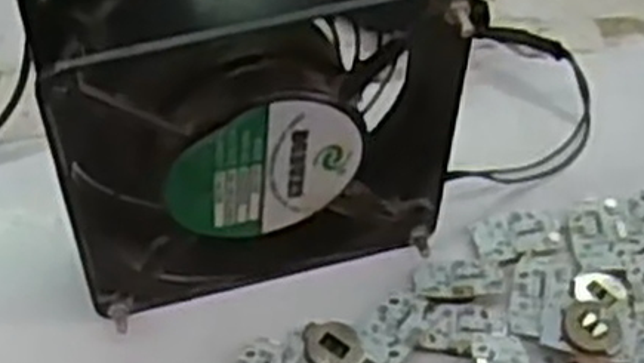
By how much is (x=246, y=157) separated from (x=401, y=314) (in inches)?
3.21

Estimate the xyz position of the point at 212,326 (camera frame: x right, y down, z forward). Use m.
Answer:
(-0.036, 0.048, 0.362)

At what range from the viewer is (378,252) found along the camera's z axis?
38.2 cm

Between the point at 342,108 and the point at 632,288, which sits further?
the point at 632,288

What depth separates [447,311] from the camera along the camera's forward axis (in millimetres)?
367

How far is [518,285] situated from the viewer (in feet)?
1.23

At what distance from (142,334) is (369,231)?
0.08 metres

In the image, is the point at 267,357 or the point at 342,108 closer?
the point at 342,108

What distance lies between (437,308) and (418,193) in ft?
0.13

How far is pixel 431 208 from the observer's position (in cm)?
37.4

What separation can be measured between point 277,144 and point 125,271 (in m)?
0.07

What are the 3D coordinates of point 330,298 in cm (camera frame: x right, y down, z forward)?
(0.3, 3.9, 37.0)

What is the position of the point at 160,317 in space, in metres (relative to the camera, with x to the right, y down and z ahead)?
(-0.053, 0.045, 0.364)

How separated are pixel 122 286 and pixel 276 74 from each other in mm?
92

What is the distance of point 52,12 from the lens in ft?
1.00

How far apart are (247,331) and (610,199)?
0.445 feet

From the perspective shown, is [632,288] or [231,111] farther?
[632,288]

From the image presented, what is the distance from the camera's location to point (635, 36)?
1.482ft

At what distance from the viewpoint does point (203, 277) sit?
36.6 cm

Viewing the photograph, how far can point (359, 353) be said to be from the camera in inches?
14.11

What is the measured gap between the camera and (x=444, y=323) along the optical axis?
36.4cm
